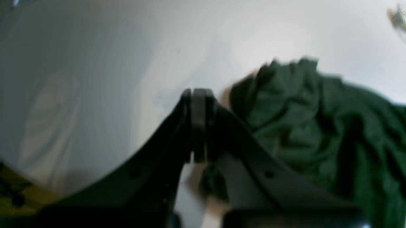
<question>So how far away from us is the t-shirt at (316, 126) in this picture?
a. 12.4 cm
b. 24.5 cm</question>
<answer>b. 24.5 cm</answer>
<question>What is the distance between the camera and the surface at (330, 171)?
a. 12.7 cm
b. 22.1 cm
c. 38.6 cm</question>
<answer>b. 22.1 cm</answer>
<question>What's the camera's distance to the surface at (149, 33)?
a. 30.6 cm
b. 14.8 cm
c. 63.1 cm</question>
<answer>a. 30.6 cm</answer>
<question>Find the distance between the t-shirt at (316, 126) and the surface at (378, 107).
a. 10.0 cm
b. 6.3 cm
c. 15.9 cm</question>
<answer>a. 10.0 cm</answer>
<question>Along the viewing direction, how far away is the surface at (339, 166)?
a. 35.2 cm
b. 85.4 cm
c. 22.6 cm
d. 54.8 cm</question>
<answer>c. 22.6 cm</answer>
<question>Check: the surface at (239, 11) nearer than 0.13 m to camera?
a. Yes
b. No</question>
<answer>b. No</answer>
